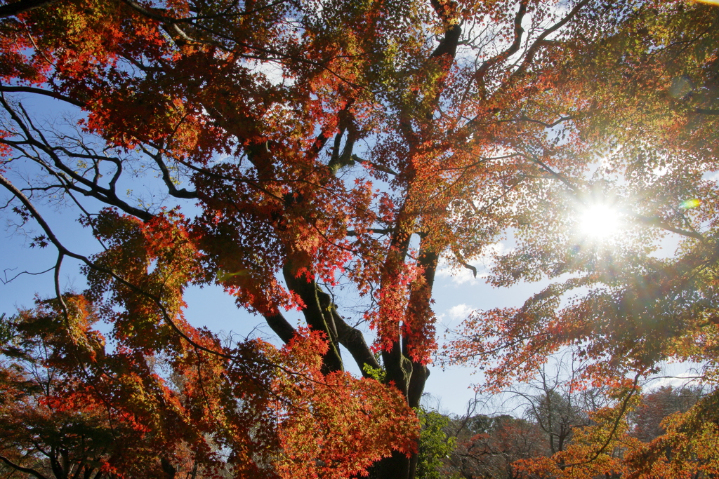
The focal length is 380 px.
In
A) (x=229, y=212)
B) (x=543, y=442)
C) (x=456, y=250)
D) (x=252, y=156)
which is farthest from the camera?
(x=543, y=442)

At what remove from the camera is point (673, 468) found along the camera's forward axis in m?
8.41

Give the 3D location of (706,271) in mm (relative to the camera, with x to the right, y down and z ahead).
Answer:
(5637, 525, 6129)

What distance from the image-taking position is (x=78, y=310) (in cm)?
678

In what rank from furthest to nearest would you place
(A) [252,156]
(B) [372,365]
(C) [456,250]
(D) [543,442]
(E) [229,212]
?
(D) [543,442] → (C) [456,250] → (B) [372,365] → (A) [252,156] → (E) [229,212]

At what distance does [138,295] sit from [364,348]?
4.21 meters

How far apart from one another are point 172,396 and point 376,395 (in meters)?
4.05

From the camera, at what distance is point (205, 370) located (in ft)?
17.4

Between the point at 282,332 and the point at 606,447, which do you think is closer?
the point at 282,332

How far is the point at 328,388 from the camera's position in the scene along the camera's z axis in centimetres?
534

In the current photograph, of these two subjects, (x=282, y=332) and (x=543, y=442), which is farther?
(x=543, y=442)

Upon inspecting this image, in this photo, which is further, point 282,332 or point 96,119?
point 282,332

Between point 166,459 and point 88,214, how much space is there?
708 centimetres

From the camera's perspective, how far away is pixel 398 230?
25.2 feet

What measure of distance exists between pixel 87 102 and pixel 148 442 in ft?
22.6

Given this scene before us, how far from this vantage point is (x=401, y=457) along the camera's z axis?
6.52 meters

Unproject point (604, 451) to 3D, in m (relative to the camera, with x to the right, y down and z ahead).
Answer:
(6.60, 5.70, 10.13)

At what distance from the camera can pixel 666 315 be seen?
5578 mm

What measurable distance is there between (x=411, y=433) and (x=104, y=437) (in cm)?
811

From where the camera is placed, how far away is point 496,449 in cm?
1501

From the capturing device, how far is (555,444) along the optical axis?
15641 millimetres

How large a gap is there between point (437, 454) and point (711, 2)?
1009 cm

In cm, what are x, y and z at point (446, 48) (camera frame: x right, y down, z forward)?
(191, -418, 825)
